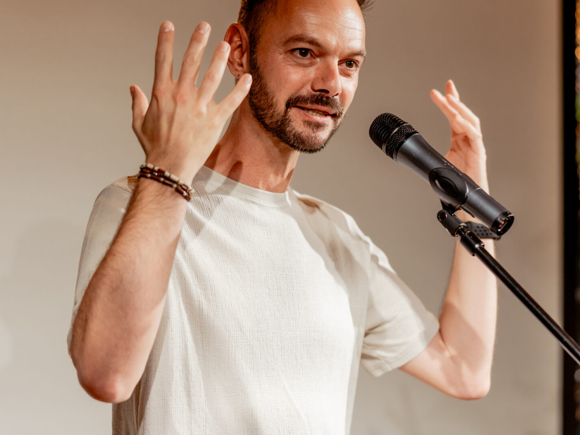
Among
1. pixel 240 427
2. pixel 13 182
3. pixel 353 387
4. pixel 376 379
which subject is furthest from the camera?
pixel 376 379

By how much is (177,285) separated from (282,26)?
1.60 feet

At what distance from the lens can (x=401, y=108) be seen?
7.04 ft

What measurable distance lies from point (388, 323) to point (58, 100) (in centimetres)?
102

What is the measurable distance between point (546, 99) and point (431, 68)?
51 cm

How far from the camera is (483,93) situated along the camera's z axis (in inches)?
91.1

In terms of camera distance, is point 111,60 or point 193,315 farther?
point 111,60

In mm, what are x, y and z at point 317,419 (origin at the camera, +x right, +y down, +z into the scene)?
(47, 334, 1153)

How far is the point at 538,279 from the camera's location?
7.85 ft

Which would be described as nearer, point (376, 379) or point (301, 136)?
point (301, 136)

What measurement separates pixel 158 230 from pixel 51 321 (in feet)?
3.16

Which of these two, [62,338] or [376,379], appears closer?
[62,338]

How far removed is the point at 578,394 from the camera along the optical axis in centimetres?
249

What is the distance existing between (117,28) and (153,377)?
109 cm

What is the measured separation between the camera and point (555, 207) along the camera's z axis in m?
2.42

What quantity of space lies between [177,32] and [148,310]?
3.80ft

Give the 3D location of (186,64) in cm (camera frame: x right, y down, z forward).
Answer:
(-14, -21, 97)

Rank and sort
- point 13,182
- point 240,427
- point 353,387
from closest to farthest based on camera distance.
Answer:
point 240,427 → point 353,387 → point 13,182

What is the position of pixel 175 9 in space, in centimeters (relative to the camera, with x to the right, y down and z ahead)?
(-31, -56, 189)

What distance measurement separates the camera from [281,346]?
3.77ft

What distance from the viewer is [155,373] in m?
1.08

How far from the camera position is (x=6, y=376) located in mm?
1734

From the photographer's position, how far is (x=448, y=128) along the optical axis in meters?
2.20
